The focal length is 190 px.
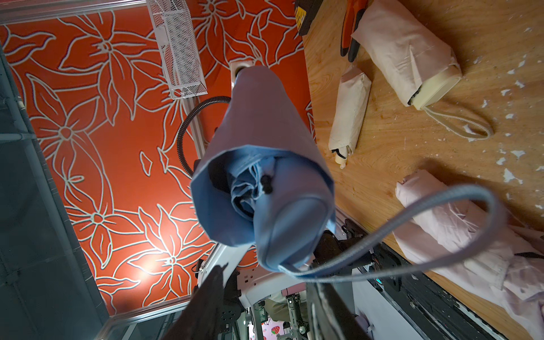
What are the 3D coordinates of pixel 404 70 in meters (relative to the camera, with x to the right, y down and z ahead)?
(0.173, -0.111, 0.238)

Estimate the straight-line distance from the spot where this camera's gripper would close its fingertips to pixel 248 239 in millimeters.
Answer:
19

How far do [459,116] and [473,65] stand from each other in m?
0.051

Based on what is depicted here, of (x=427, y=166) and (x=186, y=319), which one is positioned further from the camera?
(x=427, y=166)

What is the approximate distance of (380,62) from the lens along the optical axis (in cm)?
27.2

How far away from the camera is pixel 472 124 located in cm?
21.8

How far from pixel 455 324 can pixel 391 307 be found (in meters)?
0.170

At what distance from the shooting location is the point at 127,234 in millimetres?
713

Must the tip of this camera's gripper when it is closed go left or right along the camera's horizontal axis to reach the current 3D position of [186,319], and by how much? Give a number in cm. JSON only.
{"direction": "left", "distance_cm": 2.7}

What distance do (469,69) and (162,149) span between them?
2.506 ft

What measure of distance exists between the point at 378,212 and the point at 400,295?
164 millimetres

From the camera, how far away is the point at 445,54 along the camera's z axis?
210 mm

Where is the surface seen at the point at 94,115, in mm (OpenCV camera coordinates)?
(-576, -158, 639)

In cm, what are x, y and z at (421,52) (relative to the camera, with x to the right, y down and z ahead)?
(18.3, -12.4, 22.3)

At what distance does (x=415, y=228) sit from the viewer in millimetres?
301

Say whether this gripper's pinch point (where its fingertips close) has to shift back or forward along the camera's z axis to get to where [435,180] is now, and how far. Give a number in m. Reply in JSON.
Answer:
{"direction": "forward", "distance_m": 0.160}

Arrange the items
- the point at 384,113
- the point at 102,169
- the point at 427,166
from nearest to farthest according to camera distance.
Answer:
1. the point at 427,166
2. the point at 384,113
3. the point at 102,169

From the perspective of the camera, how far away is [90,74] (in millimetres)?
621

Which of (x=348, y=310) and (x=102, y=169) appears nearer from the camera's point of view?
(x=348, y=310)

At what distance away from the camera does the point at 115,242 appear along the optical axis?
711 mm

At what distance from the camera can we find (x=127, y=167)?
2.220 feet

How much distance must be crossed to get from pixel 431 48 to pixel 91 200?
96.2cm

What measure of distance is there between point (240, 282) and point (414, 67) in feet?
1.555

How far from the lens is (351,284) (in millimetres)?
639

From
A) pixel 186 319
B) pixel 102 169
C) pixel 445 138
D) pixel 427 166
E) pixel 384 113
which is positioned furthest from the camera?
pixel 102 169

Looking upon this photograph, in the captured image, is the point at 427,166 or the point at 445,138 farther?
the point at 427,166

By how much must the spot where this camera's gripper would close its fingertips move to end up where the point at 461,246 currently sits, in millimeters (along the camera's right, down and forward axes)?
(214, 32, 114)
